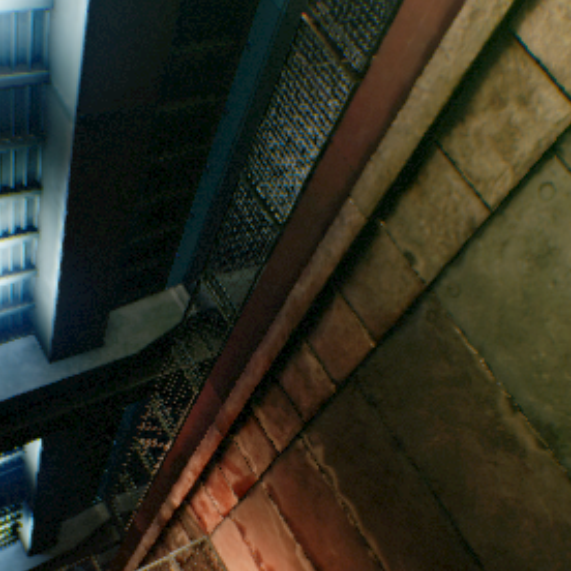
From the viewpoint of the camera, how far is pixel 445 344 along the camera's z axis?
7875 millimetres

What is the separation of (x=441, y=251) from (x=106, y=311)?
670 inches

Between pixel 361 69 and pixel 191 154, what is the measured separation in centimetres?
1372

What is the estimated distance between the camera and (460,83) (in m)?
6.90

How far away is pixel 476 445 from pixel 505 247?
2398 mm

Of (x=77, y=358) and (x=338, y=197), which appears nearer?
(x=338, y=197)

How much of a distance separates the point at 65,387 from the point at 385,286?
59.1 feet

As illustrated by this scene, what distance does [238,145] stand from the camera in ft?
79.9

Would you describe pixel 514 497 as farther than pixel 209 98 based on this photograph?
No

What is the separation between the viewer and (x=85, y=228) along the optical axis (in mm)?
18685

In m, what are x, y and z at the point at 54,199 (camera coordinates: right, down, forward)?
(-6.14, -2.14, 18.04)

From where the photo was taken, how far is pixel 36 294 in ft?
72.0

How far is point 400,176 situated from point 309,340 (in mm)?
3020

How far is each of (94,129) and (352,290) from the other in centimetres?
970

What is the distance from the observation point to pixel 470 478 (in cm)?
804

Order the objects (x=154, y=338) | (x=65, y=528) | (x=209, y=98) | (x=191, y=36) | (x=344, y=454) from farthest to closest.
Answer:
(x=65, y=528)
(x=154, y=338)
(x=209, y=98)
(x=191, y=36)
(x=344, y=454)

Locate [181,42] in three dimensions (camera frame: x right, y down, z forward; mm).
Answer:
(-2712, -5910, 18301)

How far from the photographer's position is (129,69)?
1548 centimetres

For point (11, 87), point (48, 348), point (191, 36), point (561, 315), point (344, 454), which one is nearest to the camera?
point (561, 315)

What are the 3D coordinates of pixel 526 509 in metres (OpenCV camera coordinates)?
(2.78, 2.60, 7.45)

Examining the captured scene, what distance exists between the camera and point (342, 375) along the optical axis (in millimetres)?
9454

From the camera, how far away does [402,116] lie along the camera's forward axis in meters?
7.45

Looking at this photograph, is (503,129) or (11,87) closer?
(503,129)
